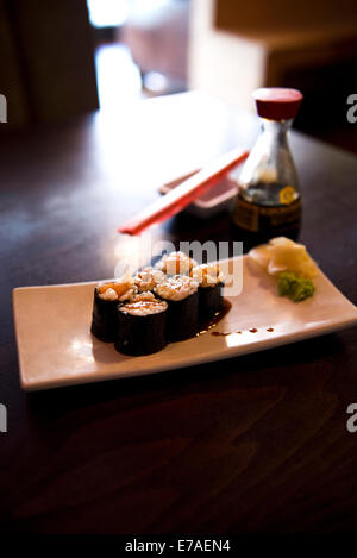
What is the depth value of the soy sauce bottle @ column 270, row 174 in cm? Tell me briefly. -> Approximately 63.1cm.
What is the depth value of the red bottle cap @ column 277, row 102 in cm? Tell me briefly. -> Approximately 58.4cm.
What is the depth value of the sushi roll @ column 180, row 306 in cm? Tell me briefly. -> Approximately 52.6cm.
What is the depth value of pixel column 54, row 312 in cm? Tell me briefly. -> Approximately 55.4cm.
